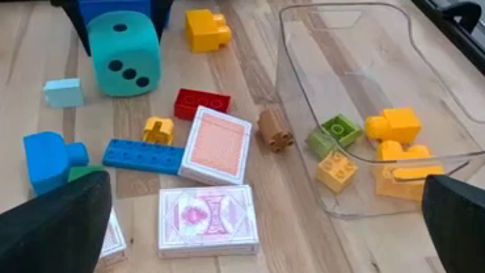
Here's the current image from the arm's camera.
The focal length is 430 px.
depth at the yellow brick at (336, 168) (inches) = 15.7
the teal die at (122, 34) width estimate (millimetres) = 76
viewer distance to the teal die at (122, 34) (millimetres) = 503
